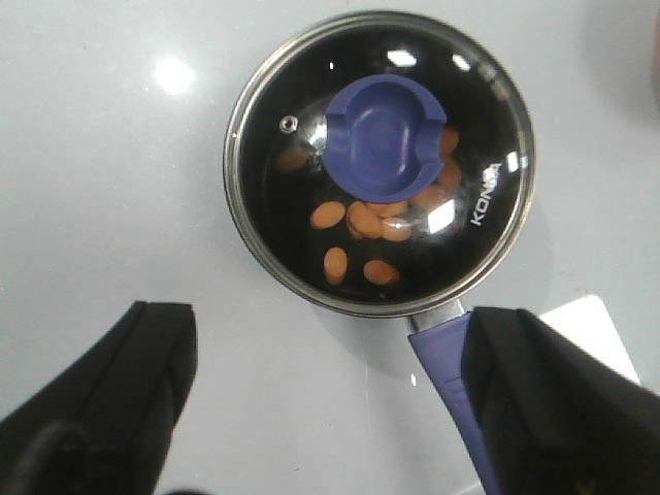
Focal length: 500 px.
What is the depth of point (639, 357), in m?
0.351
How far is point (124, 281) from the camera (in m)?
0.367
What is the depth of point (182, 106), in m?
0.382
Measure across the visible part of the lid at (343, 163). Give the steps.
Real size: about 17.1 cm
Opposite edges: (225, 163), (532, 163)
Size in the image = 532 - 225 = 307 px
